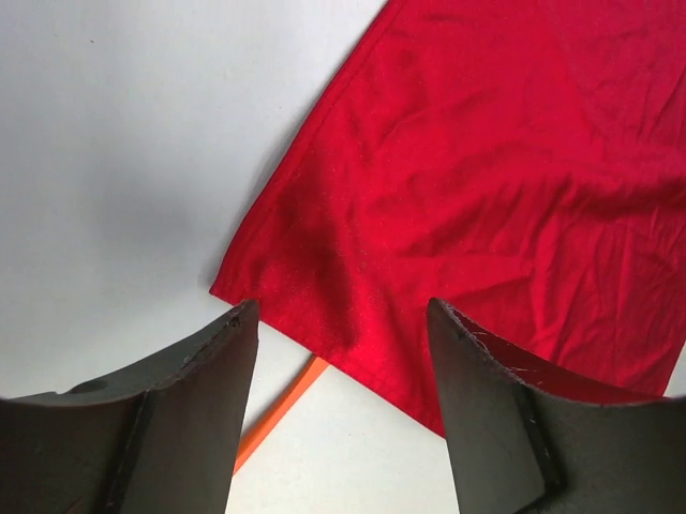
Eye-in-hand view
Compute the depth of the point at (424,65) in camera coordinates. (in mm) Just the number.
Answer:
206
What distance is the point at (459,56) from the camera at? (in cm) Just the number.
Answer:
21.7
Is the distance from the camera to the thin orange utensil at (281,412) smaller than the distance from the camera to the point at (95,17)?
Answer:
nope
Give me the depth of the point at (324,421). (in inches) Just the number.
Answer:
7.9
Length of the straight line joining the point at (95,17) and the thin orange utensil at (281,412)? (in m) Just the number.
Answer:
0.165
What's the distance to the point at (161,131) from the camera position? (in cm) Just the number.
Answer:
14.7
